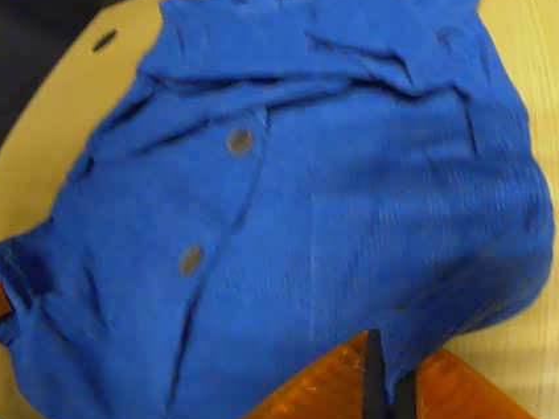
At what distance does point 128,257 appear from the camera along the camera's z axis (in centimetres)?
31.3

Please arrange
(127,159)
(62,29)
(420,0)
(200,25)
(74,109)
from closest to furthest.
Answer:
1. (420,0)
2. (127,159)
3. (200,25)
4. (74,109)
5. (62,29)

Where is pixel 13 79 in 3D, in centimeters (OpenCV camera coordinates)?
(-63.5, -30.5, 79.6)

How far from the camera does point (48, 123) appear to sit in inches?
21.75

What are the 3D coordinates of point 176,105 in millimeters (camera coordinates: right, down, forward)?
(-98, -106, 374)

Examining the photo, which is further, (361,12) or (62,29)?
(62,29)

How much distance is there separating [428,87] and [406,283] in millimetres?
152

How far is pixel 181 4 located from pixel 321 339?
17.80 inches

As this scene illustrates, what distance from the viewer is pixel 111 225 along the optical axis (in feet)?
1.123

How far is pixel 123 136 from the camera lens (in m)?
0.396

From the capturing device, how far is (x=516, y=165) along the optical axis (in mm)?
208

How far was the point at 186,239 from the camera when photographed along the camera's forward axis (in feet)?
0.951

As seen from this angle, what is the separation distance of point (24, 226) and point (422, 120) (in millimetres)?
444

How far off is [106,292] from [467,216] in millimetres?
265

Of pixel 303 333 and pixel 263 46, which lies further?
pixel 263 46

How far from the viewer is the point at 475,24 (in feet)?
0.904

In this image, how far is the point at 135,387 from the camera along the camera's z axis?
227 millimetres

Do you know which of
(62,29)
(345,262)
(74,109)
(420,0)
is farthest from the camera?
(62,29)

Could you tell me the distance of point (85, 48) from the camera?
66.5cm

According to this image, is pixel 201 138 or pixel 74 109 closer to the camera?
pixel 201 138

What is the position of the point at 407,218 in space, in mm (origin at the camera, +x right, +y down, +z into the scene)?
(70, 6, 226)

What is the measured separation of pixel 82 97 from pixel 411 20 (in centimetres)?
46.1

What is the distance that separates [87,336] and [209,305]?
104 millimetres
